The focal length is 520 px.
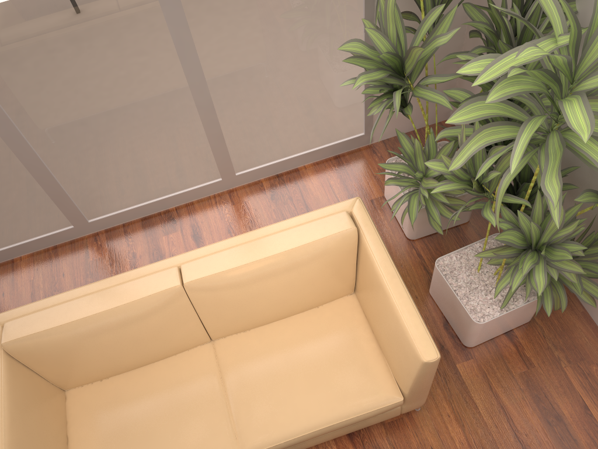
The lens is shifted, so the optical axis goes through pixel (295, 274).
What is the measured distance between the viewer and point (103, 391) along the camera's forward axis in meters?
2.47

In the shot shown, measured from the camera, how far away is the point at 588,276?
238 centimetres

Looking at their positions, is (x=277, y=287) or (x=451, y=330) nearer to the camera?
(x=277, y=287)

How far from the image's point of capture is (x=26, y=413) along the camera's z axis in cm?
217

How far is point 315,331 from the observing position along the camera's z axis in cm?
249

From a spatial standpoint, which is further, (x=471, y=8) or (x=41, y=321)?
(x=471, y=8)

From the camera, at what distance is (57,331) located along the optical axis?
2.19 metres

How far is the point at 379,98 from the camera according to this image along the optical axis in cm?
250

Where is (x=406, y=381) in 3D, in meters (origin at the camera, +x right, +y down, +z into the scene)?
(0.48, 0.46, 2.21)

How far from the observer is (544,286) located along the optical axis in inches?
74.9

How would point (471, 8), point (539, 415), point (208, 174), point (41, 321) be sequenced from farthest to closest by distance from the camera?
1. point (208, 174)
2. point (539, 415)
3. point (471, 8)
4. point (41, 321)

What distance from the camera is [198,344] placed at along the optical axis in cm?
253

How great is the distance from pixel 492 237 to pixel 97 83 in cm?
222

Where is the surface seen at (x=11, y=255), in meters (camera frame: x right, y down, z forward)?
(-1.89, -0.13, 3.43)

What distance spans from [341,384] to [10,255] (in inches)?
96.6

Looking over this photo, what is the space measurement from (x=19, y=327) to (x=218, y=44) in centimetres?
168

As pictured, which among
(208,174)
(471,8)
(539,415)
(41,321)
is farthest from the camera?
(208,174)

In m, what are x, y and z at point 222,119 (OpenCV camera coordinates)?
(-0.43, -0.92, 3.06)

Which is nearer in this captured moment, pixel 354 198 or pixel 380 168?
pixel 354 198

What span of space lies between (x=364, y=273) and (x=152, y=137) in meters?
1.54

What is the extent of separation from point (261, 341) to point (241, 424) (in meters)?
0.41

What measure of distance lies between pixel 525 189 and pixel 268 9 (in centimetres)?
154

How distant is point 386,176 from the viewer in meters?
3.19
